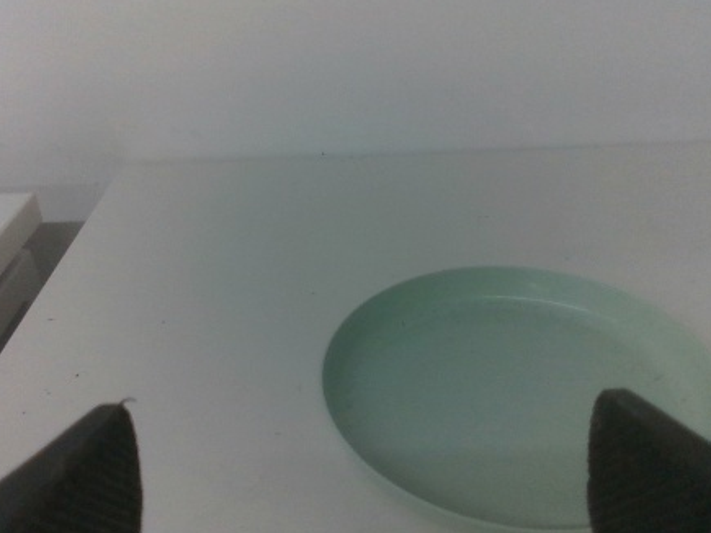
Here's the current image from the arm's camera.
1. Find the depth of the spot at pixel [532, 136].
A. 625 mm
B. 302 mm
A
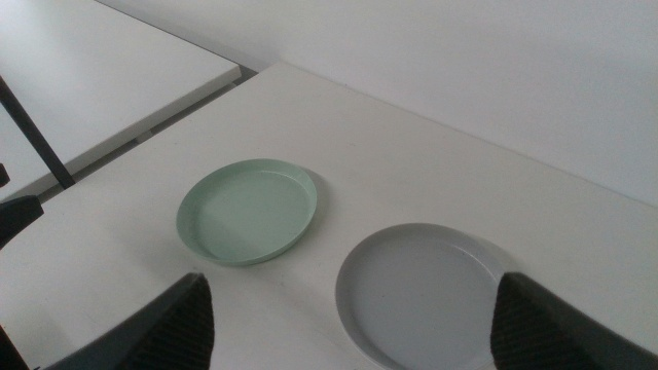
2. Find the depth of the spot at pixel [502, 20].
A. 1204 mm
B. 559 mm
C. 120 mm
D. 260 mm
B
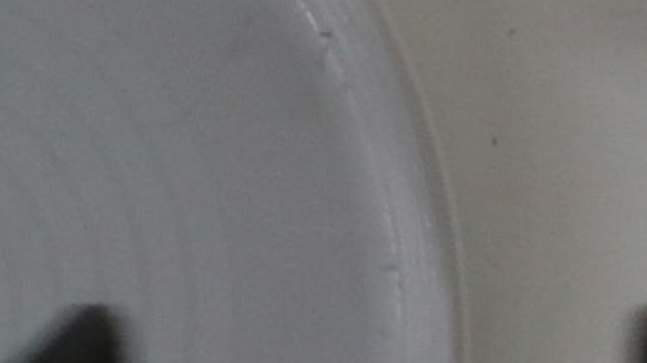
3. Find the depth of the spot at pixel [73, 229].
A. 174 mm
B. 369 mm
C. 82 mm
A
